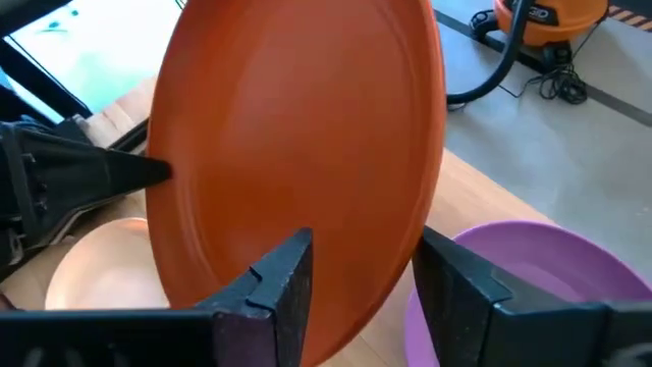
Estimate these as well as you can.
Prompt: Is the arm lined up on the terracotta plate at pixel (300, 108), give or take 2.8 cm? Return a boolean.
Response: False

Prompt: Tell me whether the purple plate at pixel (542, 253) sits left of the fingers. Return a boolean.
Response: False

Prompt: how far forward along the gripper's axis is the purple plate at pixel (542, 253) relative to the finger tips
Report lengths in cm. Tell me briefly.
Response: 14.5 cm forward.

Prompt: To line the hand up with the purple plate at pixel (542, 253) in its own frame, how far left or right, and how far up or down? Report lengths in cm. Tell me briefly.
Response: You'd move 16.9 cm right and 9.7 cm down.

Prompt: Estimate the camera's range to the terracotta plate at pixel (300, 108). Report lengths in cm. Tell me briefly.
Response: The terracotta plate at pixel (300, 108) sits about 16.6 cm away.

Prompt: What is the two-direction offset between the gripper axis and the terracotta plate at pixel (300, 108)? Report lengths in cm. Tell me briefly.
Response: Shift 2.7 cm left and 3.3 cm up.

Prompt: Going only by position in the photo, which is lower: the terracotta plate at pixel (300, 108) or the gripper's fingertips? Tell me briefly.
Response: The gripper's fingertips are lower in the photo.

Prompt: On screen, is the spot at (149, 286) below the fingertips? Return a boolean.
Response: True.

